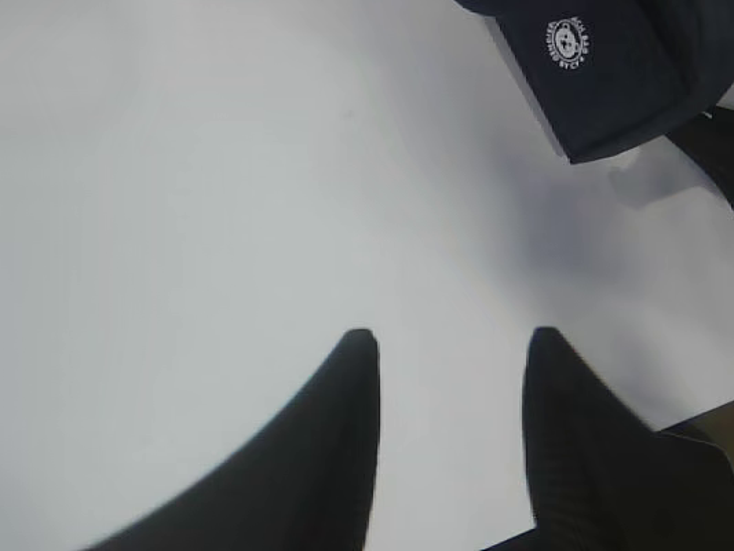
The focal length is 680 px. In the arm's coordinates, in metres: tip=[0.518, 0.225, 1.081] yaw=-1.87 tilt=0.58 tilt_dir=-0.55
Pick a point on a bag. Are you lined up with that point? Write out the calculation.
Bag: at (649, 15)
Going straight down, the gripper lands at: (364, 345)
Error right in the picture ≈ 0.136 m
Error up in the picture ≈ 0.174 m
Picture right, in the arm's axes = (cos(yaw), sin(yaw)) = (cos(-1.87), sin(-1.87)) = (-0.295, -0.956)
Picture up, in the arm's axes = (-sin(yaw), cos(yaw)) = (0.956, -0.295)
Move = error right · picture right + error up · picture up = 0.136 · (-0.295, -0.956) + 0.174 · (0.956, -0.295) = (0.126, -0.181) m
Goal = tip + move = (0.518, 0.225) + (0.126, -0.181) = (0.644, 0.044) m
Distance to move = √(0.126² + (-0.181)²) = 0.221 m
Lined up (within 0.02 m)? 0.221 ≥ 0.02, so no
